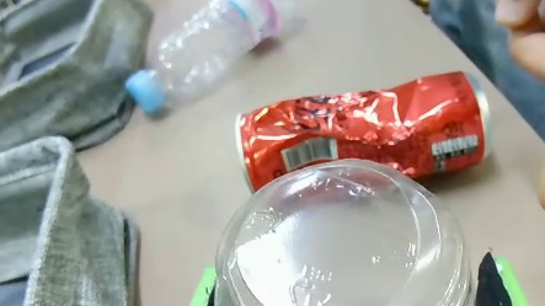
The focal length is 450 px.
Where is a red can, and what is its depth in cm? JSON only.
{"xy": [423, 127], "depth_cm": 21.1}
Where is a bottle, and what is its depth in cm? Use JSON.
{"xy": [254, 10], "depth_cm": 35.9}
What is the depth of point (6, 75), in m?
0.50
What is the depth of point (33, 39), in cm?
51.9
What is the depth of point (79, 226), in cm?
19.9
